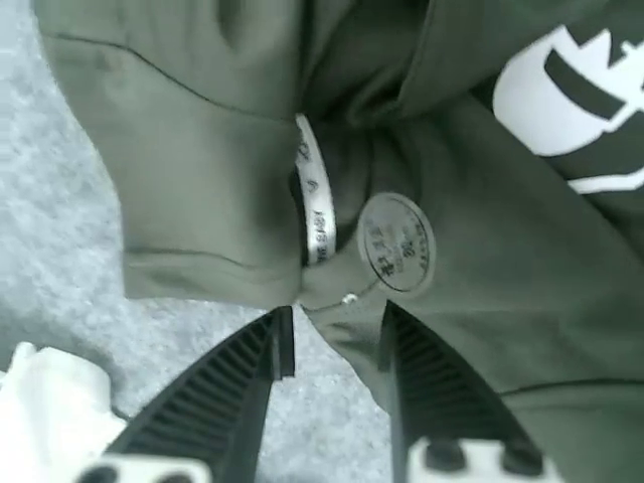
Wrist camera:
the round tag @ <394, 245> width, estimated: 3.4 cm
